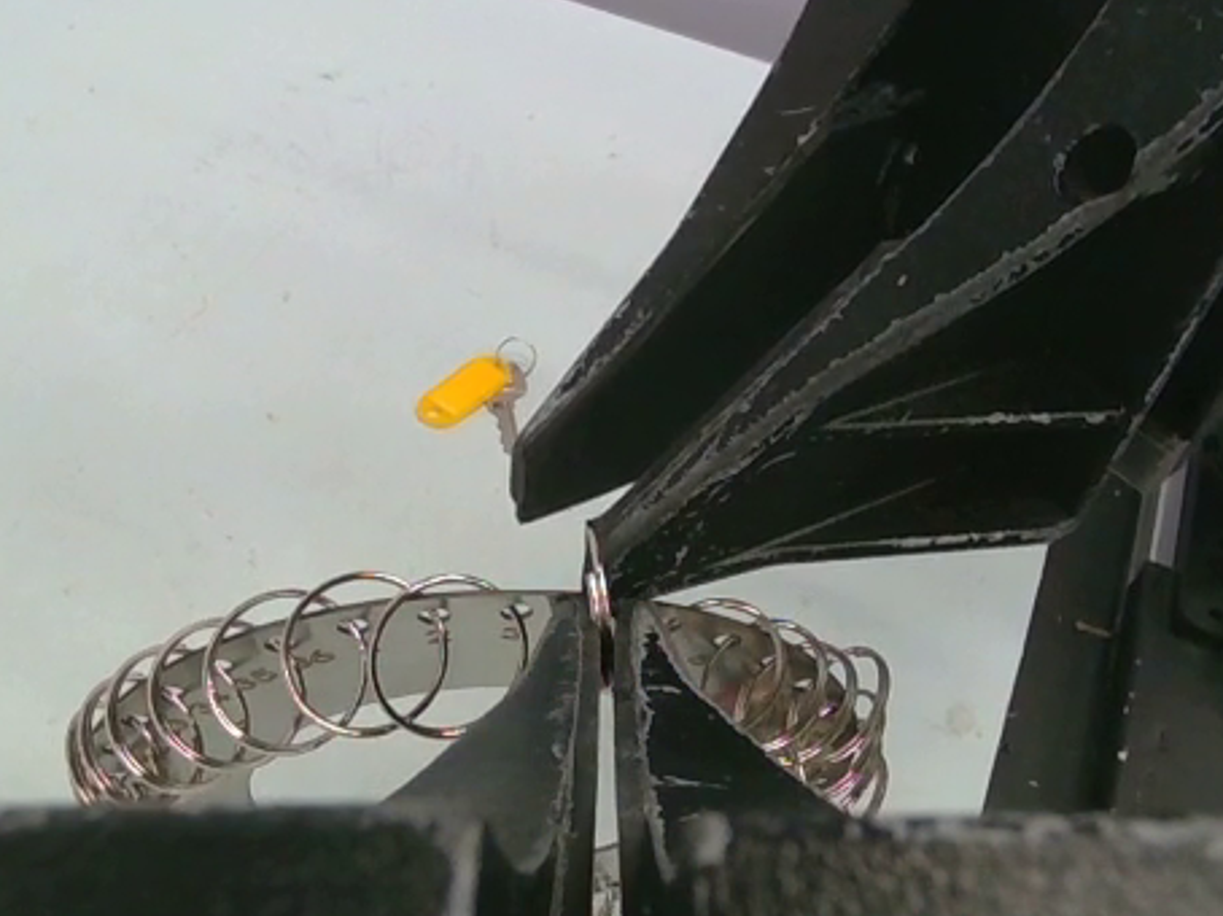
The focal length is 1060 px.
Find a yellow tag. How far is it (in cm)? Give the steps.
Pixel: (478, 381)
Opposite edges: (425, 422), (505, 362)
Apparent size = sqrt((505 - 425)**2 + (422 - 362)**2) = 100 px
True size ~ 4.7 cm
Depth = focal length * true size / apparent size = 1060 * 4.7 / 100 = 49.8 cm
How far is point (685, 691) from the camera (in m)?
0.105
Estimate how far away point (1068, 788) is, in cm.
38.3
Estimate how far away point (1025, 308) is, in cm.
14.8
